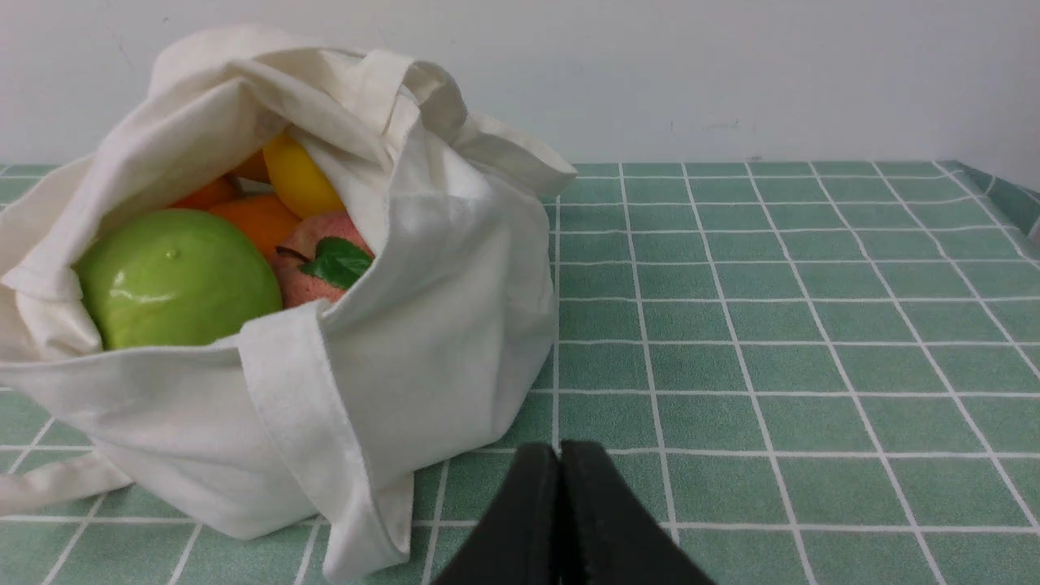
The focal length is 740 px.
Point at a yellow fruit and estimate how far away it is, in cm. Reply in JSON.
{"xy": [301, 184], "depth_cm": 37.3}
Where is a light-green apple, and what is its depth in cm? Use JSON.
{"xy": [179, 281], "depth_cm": 28.7}
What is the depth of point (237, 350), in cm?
22.7
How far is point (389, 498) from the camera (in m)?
0.295
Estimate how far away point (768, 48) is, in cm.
52.1
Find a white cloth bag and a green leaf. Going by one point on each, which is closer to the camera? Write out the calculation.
White cloth bag: at (276, 425), depth ≈ 22.1 cm
Green leaf: at (341, 262), depth ≈ 33.8 cm
Depths: 22.1 < 33.8
Answer: white cloth bag
